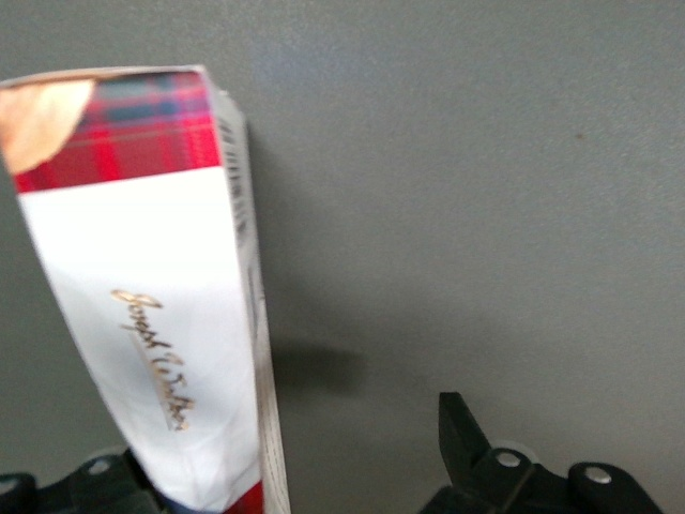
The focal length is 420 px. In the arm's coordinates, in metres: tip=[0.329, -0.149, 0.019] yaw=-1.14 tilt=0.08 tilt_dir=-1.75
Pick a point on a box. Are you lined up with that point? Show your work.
Box: pixel (161, 321)
Spot straight below the gripper: (314, 376)
Gap right in the image ≈ -0.030 m
Gap up in the image ≈ 0.057 m
Image right, in the arm's axes = (cos(yaw), sin(yaw)) = (cos(-1.14), sin(-1.14)) = (0.418, -0.909)
Image up, in the arm's axes = (-sin(yaw), cos(yaw)) = (0.909, 0.418)
Move = gap right · image right + gap up · image up = -0.030 · (0.418, -0.909) + 0.057 · (0.909, 0.418) = (0.039, 0.051) m
New position = tip + move = (0.329, -0.149) + (0.039, 0.051) = (0.368, -0.098) m
Length of the move = √(0.039² + 0.051²) = 0.064 m
Lined up (within 0.02 m)? 0.064 ≥ 0.02, so no
